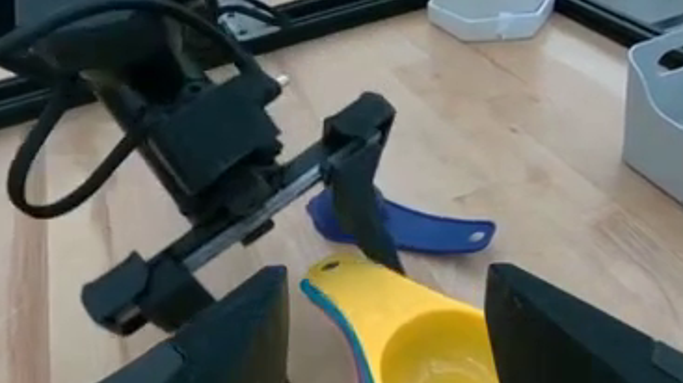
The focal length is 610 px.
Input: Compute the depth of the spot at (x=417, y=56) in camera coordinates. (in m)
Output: It's 0.593 metres away.
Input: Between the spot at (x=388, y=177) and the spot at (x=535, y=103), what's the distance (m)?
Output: 0.154 metres or so.
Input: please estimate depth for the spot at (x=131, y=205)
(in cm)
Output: Estimated at 46.2 centimetres.
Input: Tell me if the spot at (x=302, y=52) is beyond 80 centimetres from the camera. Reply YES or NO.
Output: NO
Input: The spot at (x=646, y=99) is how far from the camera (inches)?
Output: 15.4 inches, roughly.
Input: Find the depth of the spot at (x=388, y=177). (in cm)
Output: Close to 45.5 centimetres.
